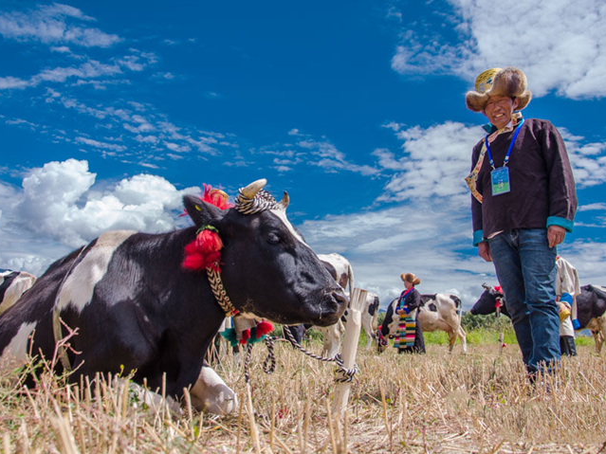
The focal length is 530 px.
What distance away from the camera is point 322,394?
3.68 meters

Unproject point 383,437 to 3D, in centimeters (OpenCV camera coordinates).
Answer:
(37, 97, 243)

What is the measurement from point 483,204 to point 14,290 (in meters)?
11.7

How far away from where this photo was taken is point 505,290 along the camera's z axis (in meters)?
4.60

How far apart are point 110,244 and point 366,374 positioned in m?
2.38

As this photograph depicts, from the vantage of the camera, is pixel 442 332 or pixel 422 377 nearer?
pixel 422 377

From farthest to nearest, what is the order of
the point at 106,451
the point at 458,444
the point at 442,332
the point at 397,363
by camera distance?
the point at 442,332, the point at 397,363, the point at 458,444, the point at 106,451

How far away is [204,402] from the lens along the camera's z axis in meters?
3.38

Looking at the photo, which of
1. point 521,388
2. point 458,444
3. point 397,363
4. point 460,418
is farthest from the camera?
point 397,363

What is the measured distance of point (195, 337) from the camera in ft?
10.9

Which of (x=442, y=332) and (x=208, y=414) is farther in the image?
(x=442, y=332)

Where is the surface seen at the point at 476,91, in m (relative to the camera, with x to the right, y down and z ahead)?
(1.59, -1.24, 4.86)

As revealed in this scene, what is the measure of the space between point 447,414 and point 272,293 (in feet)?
4.09

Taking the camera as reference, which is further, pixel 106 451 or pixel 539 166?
pixel 539 166

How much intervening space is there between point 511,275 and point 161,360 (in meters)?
2.95

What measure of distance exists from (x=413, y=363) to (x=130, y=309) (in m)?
3.90

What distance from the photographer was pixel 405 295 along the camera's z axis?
14441 millimetres

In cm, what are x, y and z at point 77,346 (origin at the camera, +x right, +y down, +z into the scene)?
(-134, 71, 315)

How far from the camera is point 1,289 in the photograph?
44.0 ft

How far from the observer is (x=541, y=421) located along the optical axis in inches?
110

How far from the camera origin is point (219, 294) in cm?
337

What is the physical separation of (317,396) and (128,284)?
4.79 ft

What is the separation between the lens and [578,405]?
302cm
